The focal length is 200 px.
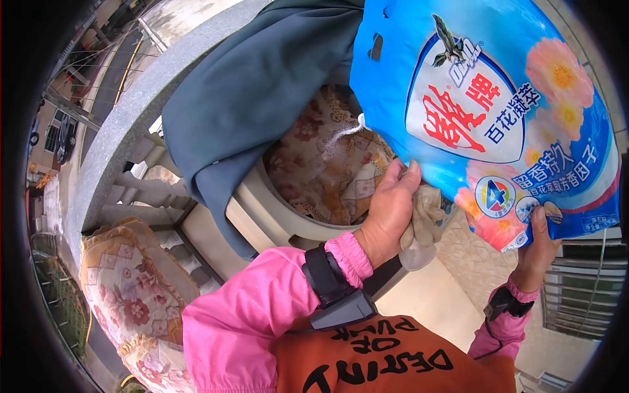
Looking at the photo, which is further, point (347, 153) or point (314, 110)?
point (347, 153)

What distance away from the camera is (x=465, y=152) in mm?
168

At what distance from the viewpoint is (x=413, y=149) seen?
0.744 ft

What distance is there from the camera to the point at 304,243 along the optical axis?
29.8 cm

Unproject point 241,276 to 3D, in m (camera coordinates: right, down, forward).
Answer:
(-0.099, 0.087, 0.199)

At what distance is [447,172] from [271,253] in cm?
24.3

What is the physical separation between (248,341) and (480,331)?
1.362 feet

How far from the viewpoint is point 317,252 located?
0.697 feet

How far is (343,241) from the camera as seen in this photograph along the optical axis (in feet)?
0.688

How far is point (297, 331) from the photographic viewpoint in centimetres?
21.4

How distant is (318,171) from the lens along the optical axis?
73.4cm

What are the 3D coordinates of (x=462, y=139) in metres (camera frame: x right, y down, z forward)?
(0.128, -0.056, 0.157)

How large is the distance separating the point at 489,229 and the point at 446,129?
12.8cm

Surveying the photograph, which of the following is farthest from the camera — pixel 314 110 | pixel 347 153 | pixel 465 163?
pixel 347 153

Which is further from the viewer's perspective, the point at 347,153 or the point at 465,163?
the point at 347,153

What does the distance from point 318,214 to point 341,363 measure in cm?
41.2

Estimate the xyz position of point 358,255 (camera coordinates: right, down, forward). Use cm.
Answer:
(3.0, 5.9, 20.0)

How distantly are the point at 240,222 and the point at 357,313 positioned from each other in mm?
189

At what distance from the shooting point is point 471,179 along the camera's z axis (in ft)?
0.650

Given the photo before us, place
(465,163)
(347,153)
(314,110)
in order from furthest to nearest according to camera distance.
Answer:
(347,153) > (314,110) > (465,163)

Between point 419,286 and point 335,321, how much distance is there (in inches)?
60.94

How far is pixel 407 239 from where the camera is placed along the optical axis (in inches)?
7.68
